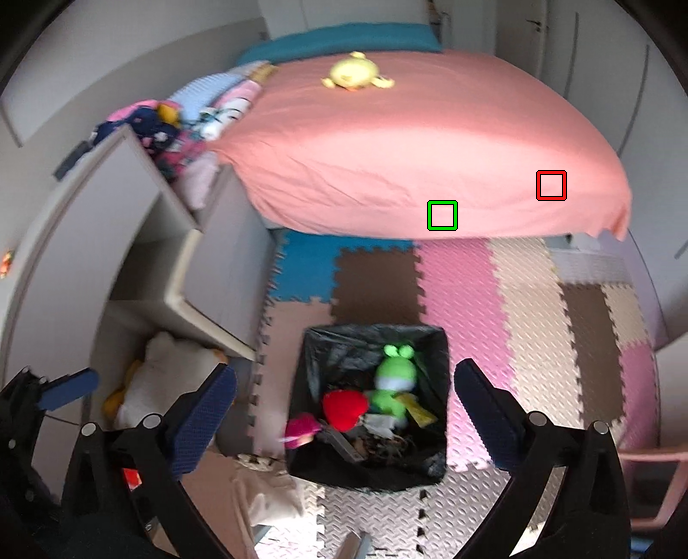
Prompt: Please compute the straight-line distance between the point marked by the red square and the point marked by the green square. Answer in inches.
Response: roughly 16.4 inches

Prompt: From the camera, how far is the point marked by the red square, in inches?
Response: roughly 24.3 inches

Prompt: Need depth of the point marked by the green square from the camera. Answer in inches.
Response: roughly 31.6 inches

